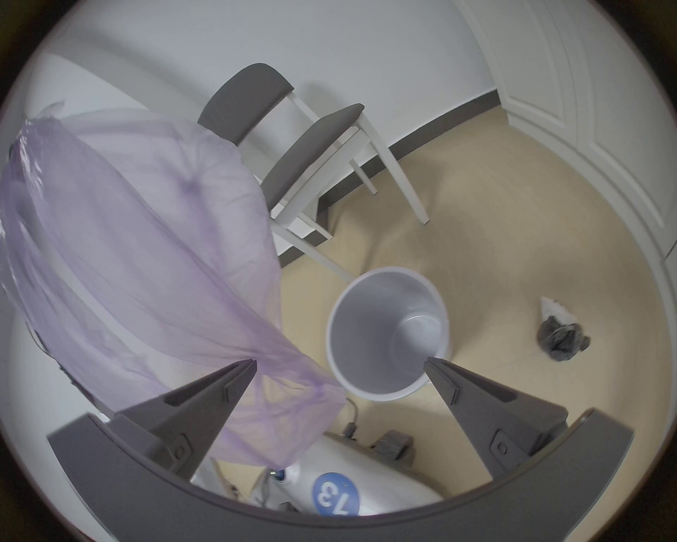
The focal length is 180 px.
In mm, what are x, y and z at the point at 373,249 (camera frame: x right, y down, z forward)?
(141, -88, 710)

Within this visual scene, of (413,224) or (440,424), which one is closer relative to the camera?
(440,424)

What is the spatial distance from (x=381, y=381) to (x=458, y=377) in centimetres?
31.3

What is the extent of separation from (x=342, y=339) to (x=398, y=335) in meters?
0.209

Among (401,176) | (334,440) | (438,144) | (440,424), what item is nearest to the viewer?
(334,440)

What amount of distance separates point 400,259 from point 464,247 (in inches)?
8.38

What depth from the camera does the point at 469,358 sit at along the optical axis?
0.343 m

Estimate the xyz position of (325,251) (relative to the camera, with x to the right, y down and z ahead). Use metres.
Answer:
(-0.066, -0.104, 0.931)

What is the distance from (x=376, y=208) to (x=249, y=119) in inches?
25.31

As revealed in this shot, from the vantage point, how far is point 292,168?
0.372m

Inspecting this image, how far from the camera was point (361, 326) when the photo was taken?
0.420m

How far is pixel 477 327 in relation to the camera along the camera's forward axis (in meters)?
0.361

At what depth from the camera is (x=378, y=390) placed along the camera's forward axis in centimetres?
25.9

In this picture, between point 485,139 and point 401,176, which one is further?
point 485,139

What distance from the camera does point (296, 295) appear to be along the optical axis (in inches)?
36.64

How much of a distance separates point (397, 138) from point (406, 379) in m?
1.018

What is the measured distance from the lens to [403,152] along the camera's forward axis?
2.693 feet

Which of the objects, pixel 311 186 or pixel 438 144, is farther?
pixel 438 144

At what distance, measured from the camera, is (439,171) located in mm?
638

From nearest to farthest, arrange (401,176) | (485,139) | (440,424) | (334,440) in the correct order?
(334,440) → (440,424) → (401,176) → (485,139)

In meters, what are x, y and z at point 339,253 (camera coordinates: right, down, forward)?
(0.005, -0.084, 0.845)

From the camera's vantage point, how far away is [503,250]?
1.238 feet

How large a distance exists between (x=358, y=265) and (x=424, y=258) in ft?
0.890
